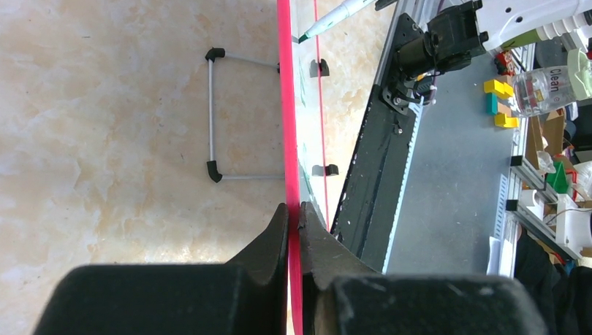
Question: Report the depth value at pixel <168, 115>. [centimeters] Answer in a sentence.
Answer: The camera is separated from pixel <168, 115> by 33.9 cm.

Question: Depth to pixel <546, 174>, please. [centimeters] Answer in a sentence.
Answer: In camera coordinates, pixel <546, 174> has a depth of 92.5 cm.

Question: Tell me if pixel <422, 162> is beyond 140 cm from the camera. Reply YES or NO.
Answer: NO

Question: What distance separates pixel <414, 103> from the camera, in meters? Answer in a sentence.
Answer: In this image, the depth of pixel <414, 103> is roughly 0.574 m.

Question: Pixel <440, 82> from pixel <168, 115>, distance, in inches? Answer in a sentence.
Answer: In the real scene, pixel <440, 82> and pixel <168, 115> are separated by 22.0 in, point to point.

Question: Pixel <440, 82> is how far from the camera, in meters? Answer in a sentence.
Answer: Seen from the camera, pixel <440, 82> lies at a depth of 0.661 m.

